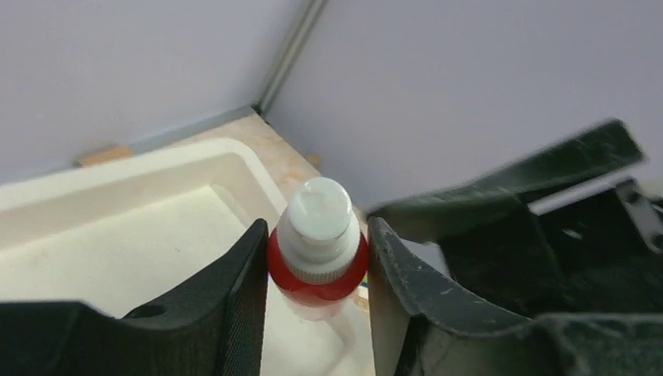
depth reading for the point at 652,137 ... 62 cm
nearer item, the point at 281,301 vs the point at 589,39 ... the point at 281,301
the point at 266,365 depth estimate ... 27 cm
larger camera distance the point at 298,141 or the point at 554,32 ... the point at 298,141
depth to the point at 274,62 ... 87 cm
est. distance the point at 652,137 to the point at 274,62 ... 65 cm
